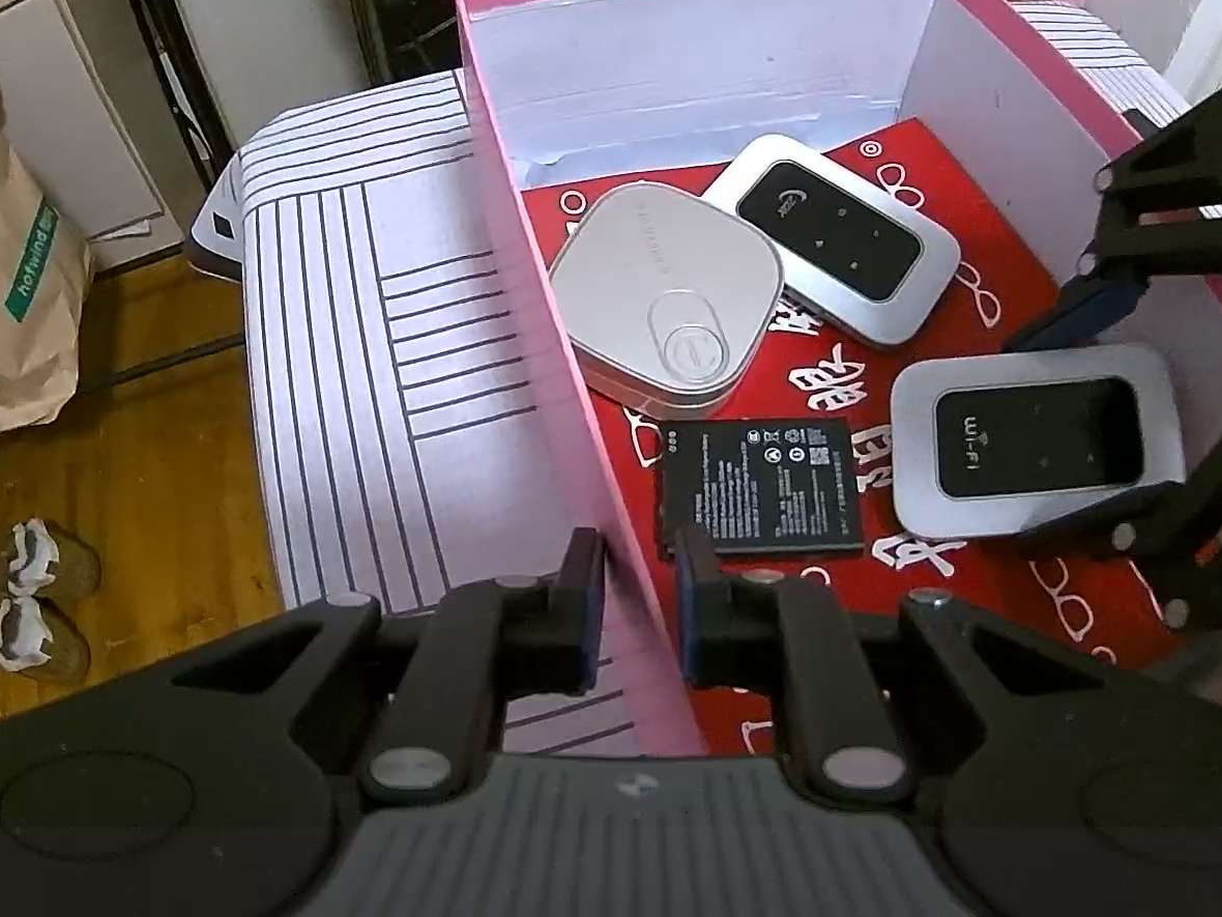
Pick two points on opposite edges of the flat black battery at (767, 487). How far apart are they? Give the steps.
Actual span ≈ 6.5 cm
Opposite edges: (657, 490), (858, 486)
Span in the image = sqrt((858 - 657)^2 + (490 - 486)^2) = 201 px
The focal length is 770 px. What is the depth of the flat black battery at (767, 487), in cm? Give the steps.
Depth = focal length * actual span / span in the image = 770 * 6.5 / 201 = 24.9 cm
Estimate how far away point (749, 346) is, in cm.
25.1
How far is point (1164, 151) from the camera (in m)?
0.181
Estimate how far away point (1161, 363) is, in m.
0.204
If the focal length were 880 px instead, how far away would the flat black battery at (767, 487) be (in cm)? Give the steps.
Depth = focal length * actual span / span in the image = 880 * 6.5 / 201 = 28.5 cm
